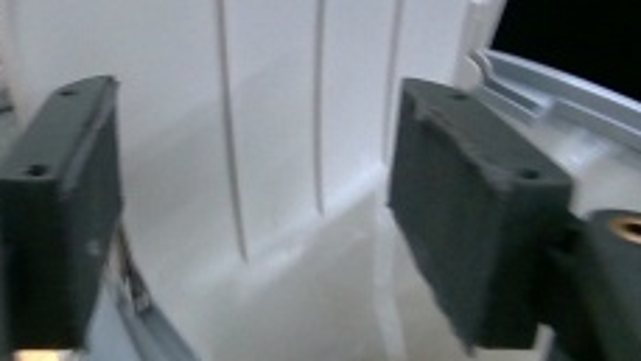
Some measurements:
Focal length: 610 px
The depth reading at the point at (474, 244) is 9.3 centimetres.
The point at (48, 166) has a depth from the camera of 7.5 centimetres.
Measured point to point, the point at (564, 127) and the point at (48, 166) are 19.4 centimetres apart.
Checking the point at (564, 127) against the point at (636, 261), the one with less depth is the point at (636, 261).
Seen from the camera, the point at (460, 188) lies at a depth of 9.7 centimetres.
